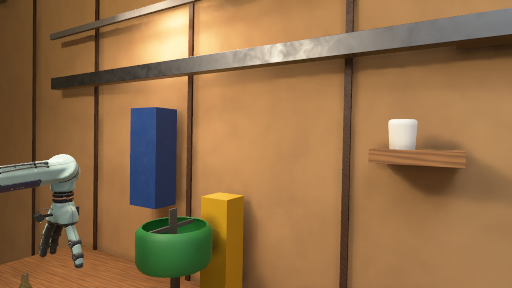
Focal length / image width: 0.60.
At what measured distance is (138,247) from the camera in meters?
1.227

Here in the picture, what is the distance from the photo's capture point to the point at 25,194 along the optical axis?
270.3 centimetres

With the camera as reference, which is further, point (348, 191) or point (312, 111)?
point (312, 111)

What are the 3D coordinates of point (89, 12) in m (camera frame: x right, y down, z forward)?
(-1.180, -0.932, 2.212)

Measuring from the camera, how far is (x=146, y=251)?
1.195 m

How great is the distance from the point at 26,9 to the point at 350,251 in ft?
10.384

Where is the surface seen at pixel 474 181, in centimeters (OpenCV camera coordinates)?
(75.5, 13.0, 107.9)

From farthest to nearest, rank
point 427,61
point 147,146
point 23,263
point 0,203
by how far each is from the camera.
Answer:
1. point 0,203
2. point 23,263
3. point 147,146
4. point 427,61

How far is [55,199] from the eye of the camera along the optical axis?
0.986 metres

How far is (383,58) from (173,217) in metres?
1.080

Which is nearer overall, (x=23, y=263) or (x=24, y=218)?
(x=23, y=263)

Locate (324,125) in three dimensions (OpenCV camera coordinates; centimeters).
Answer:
(29.6, -8.0, 134.8)

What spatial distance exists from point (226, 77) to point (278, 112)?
35.7 cm

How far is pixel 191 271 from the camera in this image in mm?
1215

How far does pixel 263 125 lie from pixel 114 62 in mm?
1218

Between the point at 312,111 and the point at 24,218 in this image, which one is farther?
the point at 24,218

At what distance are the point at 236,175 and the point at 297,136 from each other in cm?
38.6

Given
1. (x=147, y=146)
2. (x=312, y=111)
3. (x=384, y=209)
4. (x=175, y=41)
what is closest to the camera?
(x=384, y=209)

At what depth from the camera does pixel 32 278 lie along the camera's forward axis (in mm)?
1725

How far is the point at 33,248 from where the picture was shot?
2.603 metres

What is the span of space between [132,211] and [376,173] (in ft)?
4.936

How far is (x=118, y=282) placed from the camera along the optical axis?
1.697m

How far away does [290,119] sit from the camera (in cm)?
142.9
